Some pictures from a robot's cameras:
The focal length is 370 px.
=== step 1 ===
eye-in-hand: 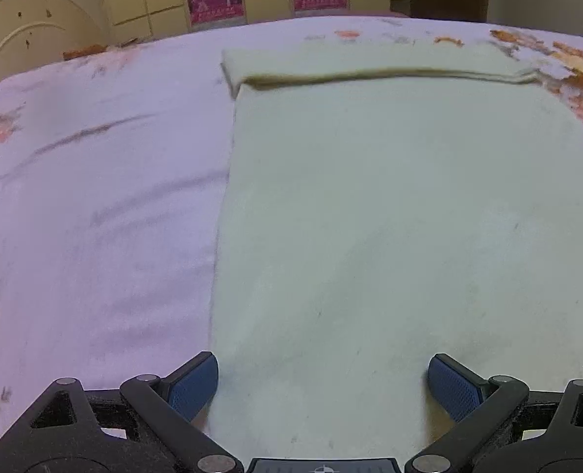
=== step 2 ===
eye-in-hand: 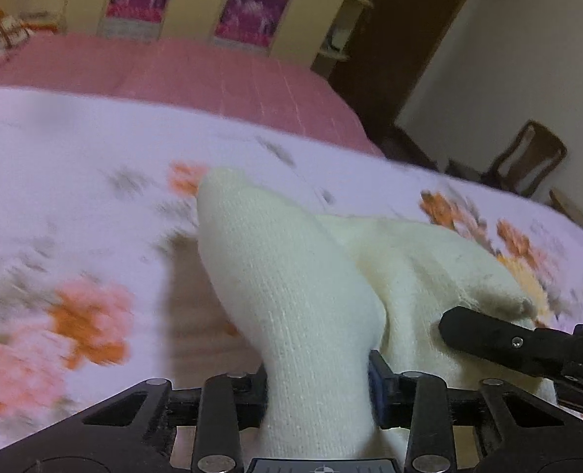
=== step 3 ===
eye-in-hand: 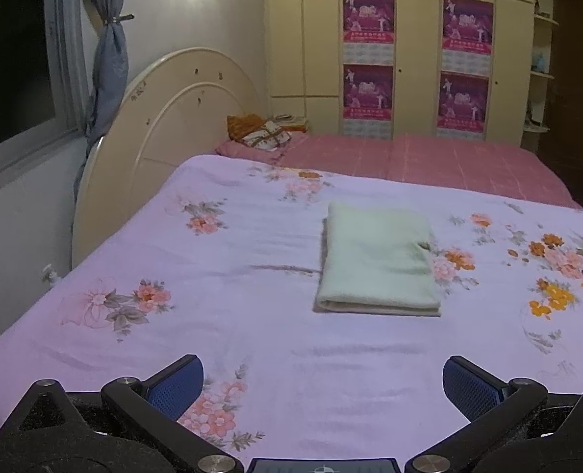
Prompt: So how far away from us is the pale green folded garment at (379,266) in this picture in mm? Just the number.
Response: 582

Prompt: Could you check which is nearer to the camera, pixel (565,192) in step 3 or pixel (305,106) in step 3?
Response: pixel (565,192) in step 3

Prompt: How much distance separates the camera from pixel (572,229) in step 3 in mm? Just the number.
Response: 705

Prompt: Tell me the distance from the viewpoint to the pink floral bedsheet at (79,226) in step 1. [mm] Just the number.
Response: 236

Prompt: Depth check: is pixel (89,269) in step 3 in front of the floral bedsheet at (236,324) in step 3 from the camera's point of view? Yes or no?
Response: No.

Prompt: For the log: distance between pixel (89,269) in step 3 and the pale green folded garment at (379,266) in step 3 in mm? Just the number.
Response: 517

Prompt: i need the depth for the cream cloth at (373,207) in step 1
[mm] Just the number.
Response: 212

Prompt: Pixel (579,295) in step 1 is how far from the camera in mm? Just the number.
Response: 149

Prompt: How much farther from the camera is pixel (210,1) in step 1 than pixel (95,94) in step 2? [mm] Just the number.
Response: 1205

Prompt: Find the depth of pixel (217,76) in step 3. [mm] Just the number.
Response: 1960

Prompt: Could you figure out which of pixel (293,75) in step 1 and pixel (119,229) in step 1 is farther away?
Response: pixel (293,75) in step 1

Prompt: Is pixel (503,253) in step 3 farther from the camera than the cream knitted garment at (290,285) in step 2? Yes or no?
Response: Yes.

